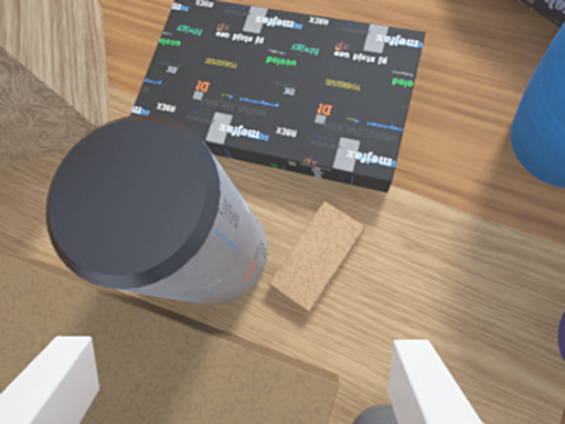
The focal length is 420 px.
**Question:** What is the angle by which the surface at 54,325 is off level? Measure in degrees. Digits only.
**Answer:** 0

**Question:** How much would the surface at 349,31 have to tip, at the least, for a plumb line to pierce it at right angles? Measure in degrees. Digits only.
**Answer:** 0

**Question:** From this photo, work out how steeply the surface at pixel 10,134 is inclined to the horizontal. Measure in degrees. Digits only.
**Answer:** 90

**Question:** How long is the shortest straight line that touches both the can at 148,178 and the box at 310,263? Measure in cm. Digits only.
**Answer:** 0.7

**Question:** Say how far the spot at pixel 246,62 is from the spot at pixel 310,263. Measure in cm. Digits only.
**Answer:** 13.6

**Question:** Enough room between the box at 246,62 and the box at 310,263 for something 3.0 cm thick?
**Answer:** No.

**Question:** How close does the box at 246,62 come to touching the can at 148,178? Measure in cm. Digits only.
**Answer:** 2.9

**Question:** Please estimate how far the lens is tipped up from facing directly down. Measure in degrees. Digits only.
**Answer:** 17

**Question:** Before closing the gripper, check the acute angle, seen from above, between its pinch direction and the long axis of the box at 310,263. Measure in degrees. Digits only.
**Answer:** 56

